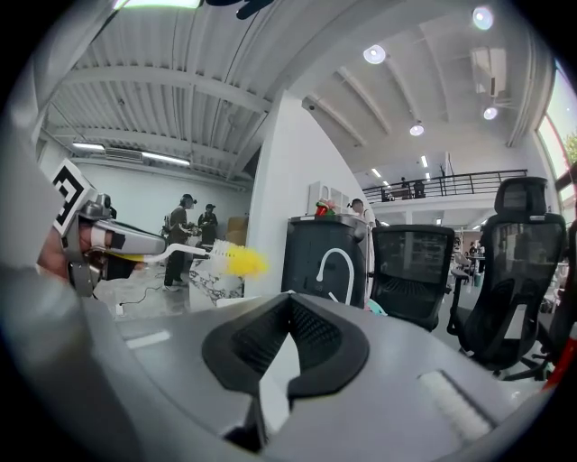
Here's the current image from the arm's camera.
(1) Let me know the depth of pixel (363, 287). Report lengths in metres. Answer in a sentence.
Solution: From the viewpoint of this photo, pixel (363, 287) is 0.873 m away.
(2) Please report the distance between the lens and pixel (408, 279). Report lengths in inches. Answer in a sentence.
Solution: In this image, the depth of pixel (408, 279) is roughly 25.5 in.
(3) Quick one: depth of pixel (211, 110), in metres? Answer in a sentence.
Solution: The range from the camera to pixel (211, 110) is 1.536 m.
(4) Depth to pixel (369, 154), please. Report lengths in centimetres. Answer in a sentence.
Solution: In this image, the depth of pixel (369, 154) is roughly 502.4 cm.
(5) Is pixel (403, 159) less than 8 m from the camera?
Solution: Yes.
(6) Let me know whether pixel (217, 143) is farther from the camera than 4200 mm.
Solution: No.
